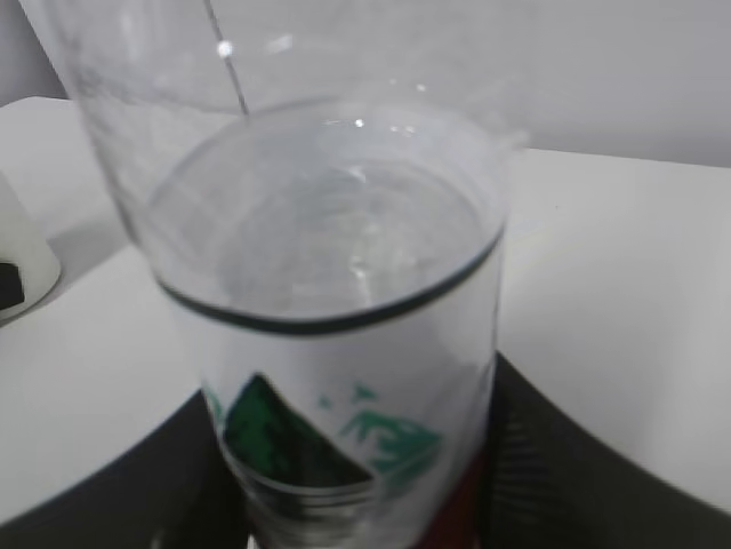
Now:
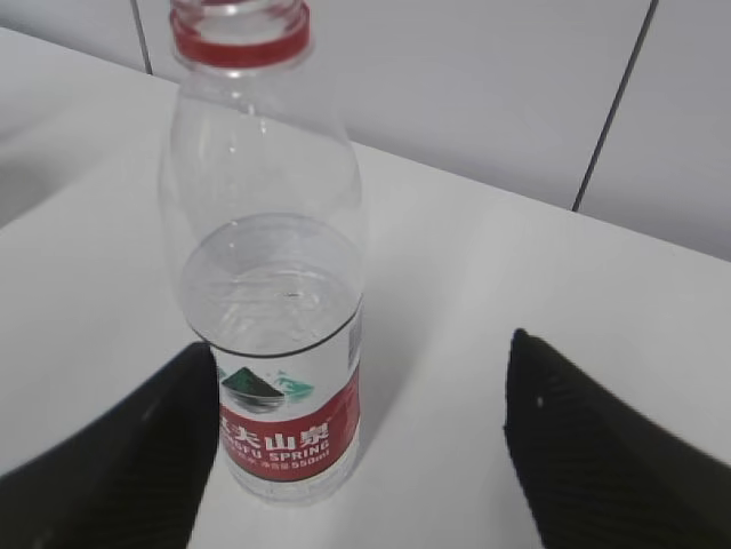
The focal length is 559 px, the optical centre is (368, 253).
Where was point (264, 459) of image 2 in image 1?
out of view
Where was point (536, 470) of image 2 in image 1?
on the gripper
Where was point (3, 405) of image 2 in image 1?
out of view
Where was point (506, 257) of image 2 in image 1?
out of view
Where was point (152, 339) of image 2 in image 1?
hidden
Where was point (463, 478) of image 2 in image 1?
out of view
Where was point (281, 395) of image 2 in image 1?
moved
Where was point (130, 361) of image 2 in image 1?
hidden
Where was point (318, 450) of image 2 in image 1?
out of view
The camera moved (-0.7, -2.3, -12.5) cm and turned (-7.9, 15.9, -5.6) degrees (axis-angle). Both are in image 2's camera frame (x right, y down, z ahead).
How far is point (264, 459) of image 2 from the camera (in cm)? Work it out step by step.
In image 1: out of view, so can't triangulate
Depth by eye ≈ 22.5 cm
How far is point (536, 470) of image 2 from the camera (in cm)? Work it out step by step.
In image 1: it moves with the camera, so can't triangulate
Depth by eye ≈ 10.3 cm
